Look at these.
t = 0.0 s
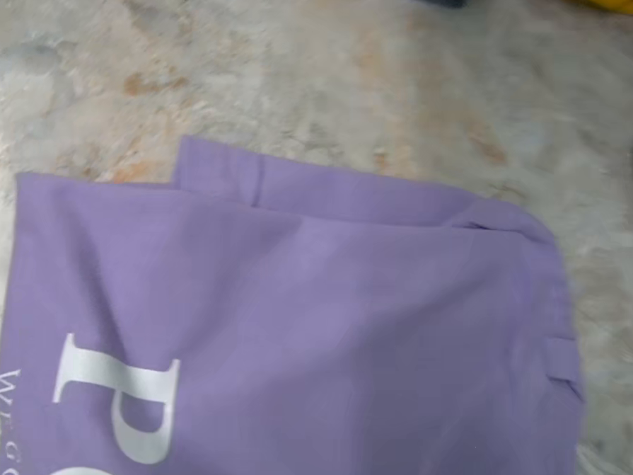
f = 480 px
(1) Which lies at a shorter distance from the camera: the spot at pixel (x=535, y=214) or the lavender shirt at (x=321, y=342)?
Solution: The lavender shirt at (x=321, y=342), by the look of it.
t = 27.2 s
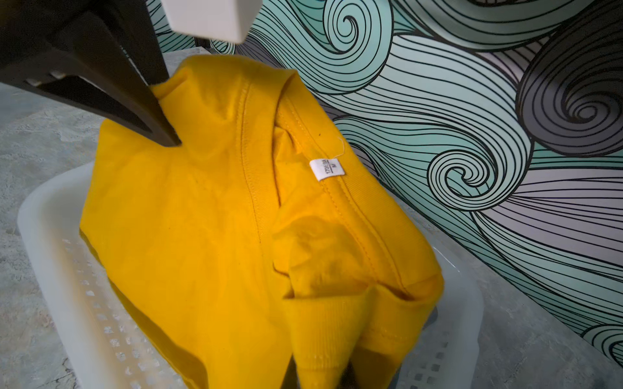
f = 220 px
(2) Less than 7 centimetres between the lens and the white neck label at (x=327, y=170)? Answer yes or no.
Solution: no
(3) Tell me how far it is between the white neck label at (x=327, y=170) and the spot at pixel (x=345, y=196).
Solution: That's roughly 1.9 centimetres.
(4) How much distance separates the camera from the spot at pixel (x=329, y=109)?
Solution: It's about 46.9 centimetres away.
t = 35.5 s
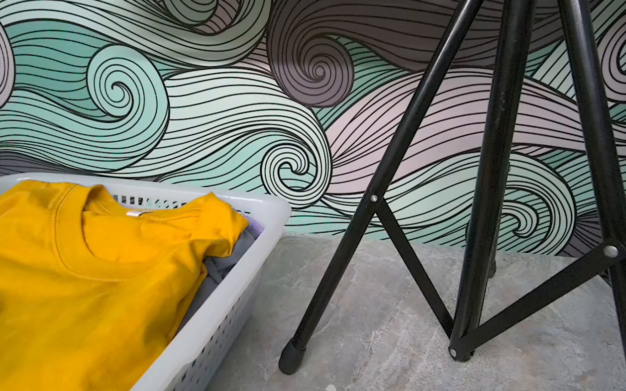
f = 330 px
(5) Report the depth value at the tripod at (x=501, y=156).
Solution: Maybe 21.8 centimetres.
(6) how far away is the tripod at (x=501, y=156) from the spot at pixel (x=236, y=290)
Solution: 19.1 centimetres
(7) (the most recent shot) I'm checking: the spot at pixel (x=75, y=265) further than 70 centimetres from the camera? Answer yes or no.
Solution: no
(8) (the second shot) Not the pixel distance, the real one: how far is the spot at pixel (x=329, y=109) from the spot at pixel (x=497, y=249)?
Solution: Estimated: 40.1 centimetres.
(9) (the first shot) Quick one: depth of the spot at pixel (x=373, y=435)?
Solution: 19.8 centimetres from the camera.
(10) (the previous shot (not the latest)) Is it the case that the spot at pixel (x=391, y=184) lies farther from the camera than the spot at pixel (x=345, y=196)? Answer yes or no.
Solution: yes
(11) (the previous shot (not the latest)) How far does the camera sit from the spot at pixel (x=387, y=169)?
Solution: Depth: 45.1 centimetres.
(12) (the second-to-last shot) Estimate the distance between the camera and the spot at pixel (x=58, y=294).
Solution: 16.8 centimetres or so.
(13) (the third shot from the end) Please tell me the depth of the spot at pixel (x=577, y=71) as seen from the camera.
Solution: It's about 27.0 centimetres away.
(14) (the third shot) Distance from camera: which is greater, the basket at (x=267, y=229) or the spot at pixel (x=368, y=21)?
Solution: The spot at pixel (x=368, y=21) is further.
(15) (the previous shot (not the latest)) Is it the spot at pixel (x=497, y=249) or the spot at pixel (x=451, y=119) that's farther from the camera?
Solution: That's the spot at pixel (x=497, y=249).
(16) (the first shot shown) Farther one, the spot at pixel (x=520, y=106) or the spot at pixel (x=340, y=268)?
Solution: The spot at pixel (x=520, y=106) is deeper.
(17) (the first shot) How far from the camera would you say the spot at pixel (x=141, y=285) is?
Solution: The camera is 17.3 centimetres from the spot at pixel (x=141, y=285).
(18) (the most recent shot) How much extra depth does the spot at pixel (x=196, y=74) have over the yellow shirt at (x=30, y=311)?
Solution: 25.4 centimetres, approximately.
